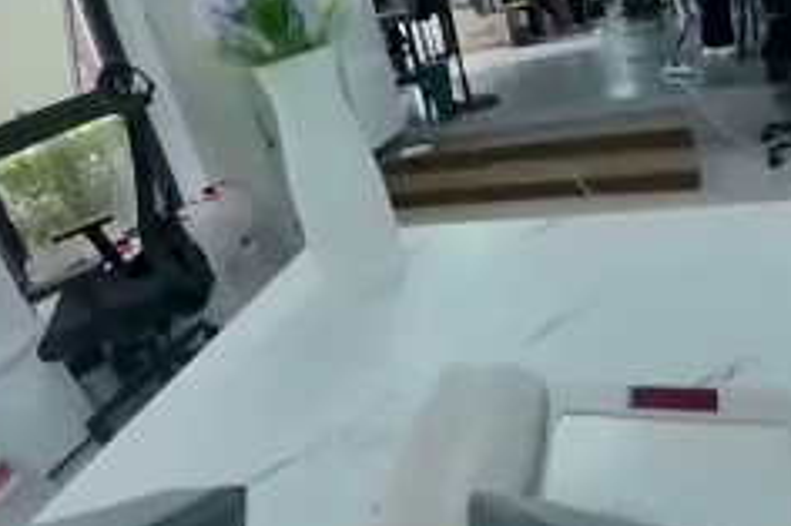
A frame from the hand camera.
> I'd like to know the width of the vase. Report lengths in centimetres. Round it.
8
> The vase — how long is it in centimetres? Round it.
23
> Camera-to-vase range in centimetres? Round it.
47
